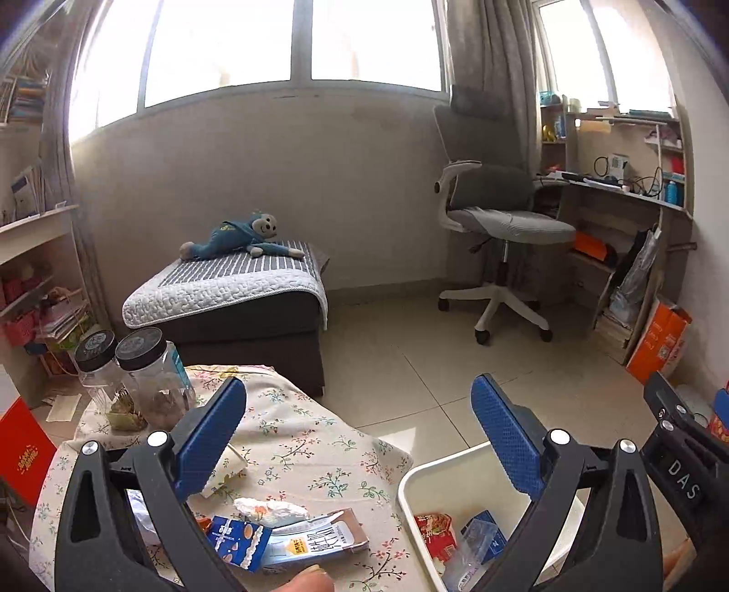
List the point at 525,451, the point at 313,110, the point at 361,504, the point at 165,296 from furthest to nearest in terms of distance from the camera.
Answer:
the point at 313,110, the point at 165,296, the point at 361,504, the point at 525,451

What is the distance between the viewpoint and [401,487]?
11.52 inches

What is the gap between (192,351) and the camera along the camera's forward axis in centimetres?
63.7

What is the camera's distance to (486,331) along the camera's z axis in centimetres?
103.2

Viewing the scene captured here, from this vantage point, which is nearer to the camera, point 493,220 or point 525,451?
point 525,451

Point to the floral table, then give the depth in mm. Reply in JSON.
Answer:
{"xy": [319, 451], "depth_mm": 356}

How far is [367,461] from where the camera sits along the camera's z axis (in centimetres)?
34.1

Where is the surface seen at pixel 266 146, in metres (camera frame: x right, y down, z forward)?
(-0.389, -0.653, 1.014)

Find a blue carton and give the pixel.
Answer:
[236, 543]

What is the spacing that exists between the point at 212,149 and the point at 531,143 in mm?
1516

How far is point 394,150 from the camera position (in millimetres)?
1157

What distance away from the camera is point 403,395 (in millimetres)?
812

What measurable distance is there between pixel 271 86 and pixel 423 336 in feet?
4.13

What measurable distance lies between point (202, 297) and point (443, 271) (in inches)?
47.64

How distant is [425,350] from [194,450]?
100.7 centimetres

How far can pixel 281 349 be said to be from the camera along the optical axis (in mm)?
694

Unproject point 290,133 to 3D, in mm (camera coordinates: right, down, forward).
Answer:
(-293, -714, 1018)

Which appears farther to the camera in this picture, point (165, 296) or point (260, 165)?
point (260, 165)

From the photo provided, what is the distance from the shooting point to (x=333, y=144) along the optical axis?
1.08m
